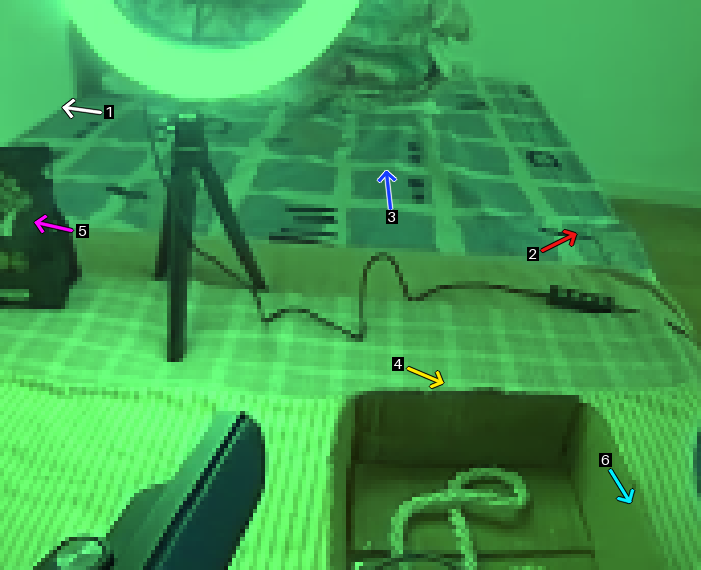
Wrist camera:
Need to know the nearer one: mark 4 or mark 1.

Mark 4

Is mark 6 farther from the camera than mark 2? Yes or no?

No

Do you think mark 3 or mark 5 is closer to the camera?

Mark 5

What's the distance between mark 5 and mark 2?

About 65.2 centimetres

